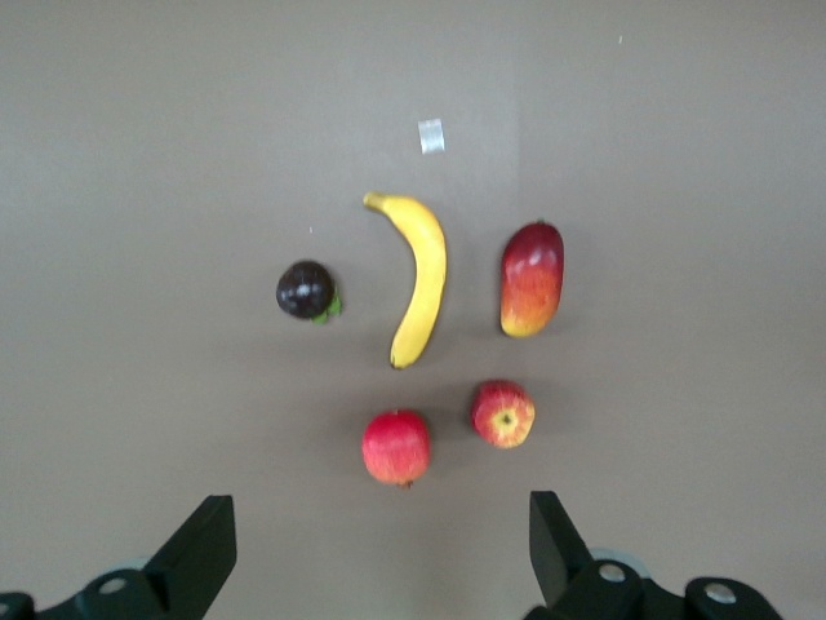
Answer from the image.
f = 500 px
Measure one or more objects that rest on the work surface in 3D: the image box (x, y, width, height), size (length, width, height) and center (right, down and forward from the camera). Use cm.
red apple: [471, 380, 65, 68], [6.3, 6.1, 7.3], [9.4, 10.5, 54.2] cm
yellow banana: [364, 192, 83, 177], [18.3, 7.3, 3.6], [0.0, -3.4, 53.7] cm
red apple: [361, 409, 69, 79], [7.5, 6.9, 6.6], [-1.8, 14.6, 55.4] cm

